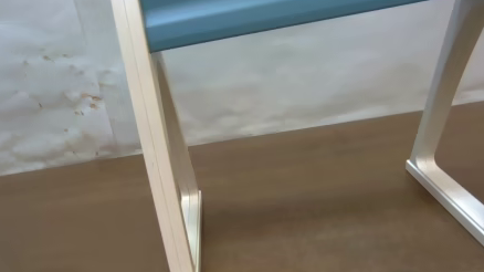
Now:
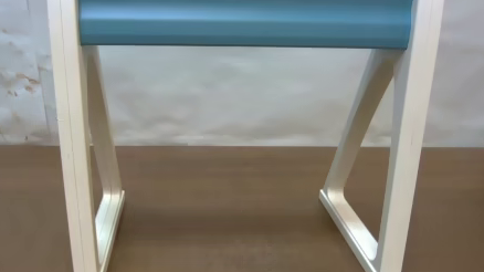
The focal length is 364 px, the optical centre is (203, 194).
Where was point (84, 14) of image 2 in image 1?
[149, 22]
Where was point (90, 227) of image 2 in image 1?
[181, 229]
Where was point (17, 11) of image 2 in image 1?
[73, 35]
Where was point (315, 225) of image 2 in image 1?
[409, 198]
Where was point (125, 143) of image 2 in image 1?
[192, 143]
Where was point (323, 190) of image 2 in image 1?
[410, 160]
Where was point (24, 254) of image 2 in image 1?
[119, 264]
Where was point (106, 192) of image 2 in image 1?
[184, 195]
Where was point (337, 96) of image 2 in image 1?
[408, 57]
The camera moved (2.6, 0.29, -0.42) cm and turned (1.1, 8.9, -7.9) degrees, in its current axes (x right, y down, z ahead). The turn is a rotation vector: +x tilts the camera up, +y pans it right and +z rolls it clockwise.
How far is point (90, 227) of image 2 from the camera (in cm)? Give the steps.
Same point in image 1: (181, 229)
Lens distortion: small
Without the rotation = (181, 229) rotated by (-1.1, -8.9, 7.9) degrees = (118, 230)
Shift in x = 118 - 90 = 28 px
Pixels from centre = 118 - 203 = -85 px
Depth = (focal length × move right - pixels from centre × move ahead) / shift = (364 × 2.6 - (-85) × (-0.42)) / 28 = (946.4 - 35.7) / 28 = 910.7 / 28 = 32.5 cm
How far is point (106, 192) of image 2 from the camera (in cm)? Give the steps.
Same point in image 1: (184, 195)
Lens distortion: small
Without the rotation = (184, 195) rotated by (-1.1, -8.9, 7.9) degrees = (126, 195)
Shift in x = 126 - 106 = 20 px
Pixels from centre = 126 - 203 = -77 px
Depth = (focal length × move right - pixels from centre × move ahead) / shift = (364 × 2.6 - (-77) × (-0.42)) / 20 = (946.4 - 32.34) / 20 = 914.06 / 20 = 45.7 cm
